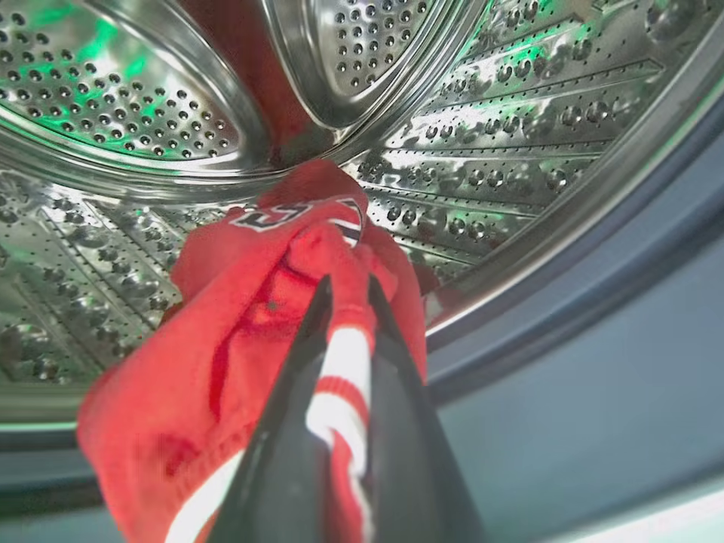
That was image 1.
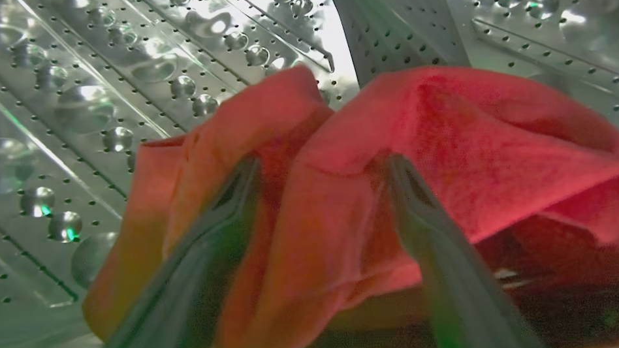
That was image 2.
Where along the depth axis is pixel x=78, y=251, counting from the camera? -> About 186 mm.
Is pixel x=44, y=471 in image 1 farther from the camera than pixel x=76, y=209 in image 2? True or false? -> False.
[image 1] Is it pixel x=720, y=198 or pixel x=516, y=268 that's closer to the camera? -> Pixel x=720, y=198.
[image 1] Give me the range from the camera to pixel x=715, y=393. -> About 109 mm.
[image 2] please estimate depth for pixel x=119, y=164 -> About 204 mm.
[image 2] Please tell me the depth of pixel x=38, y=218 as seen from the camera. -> About 185 mm.
